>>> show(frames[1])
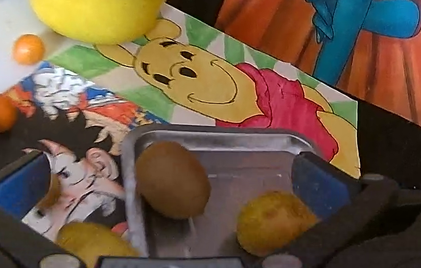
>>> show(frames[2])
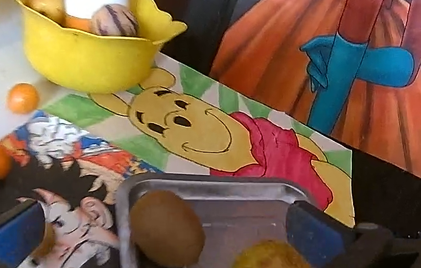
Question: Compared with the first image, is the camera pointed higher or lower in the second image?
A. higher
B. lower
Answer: A

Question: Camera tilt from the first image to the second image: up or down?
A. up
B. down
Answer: A

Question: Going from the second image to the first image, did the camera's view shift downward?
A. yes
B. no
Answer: A

